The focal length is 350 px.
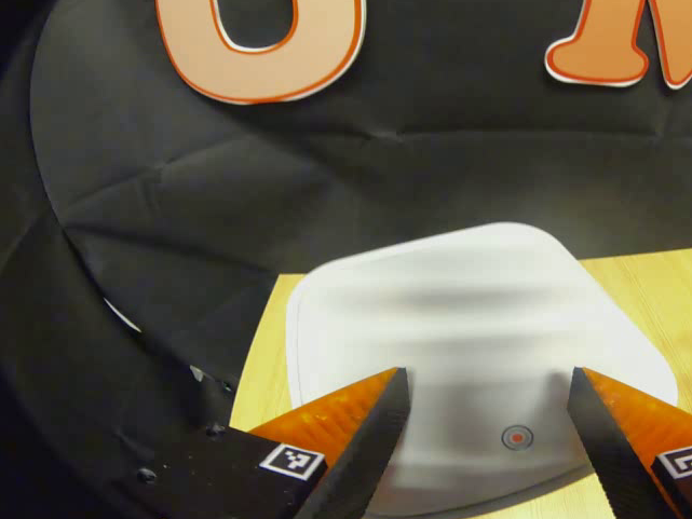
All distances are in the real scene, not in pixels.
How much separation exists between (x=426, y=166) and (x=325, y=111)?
14.9 centimetres

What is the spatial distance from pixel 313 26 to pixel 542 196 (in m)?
0.382

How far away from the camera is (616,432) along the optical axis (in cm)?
7.3

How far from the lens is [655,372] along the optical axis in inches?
5.22

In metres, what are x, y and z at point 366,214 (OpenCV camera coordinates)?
(0.029, -0.075, 0.511)

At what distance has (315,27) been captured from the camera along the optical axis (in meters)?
0.274

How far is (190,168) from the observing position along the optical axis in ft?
1.510

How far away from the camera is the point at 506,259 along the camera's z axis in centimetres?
24.8

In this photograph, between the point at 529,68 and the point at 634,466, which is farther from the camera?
the point at 529,68

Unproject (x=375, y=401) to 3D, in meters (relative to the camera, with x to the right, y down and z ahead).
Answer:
(0.007, 0.064, 0.128)

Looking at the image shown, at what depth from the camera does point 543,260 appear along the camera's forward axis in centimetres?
23.5

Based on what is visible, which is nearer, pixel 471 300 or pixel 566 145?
pixel 471 300

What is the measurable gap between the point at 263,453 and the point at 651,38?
0.456 meters

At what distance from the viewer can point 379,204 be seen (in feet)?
1.603

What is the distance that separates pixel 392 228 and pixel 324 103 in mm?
245

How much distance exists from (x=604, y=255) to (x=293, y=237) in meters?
0.566

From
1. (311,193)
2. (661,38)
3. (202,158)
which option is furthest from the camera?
(311,193)

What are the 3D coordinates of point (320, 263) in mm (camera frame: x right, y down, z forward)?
(-49, 9, 649)

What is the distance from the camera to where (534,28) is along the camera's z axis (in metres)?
0.224

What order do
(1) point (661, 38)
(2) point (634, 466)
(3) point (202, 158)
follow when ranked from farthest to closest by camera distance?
1. (3) point (202, 158)
2. (1) point (661, 38)
3. (2) point (634, 466)

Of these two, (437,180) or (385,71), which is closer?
(385,71)

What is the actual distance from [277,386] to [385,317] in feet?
1.321

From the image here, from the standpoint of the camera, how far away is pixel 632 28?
0.581 ft
